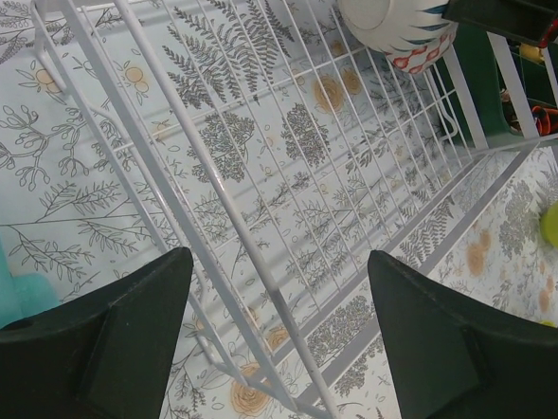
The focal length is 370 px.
Question: Which side of the frame, right or left, is free of the dark green compartment tray at (x=472, y=45)?
Answer: left

Question: Does the dark green compartment tray at (x=472, y=45) appear somewhere other than right of the photo's centre?
Answer: no

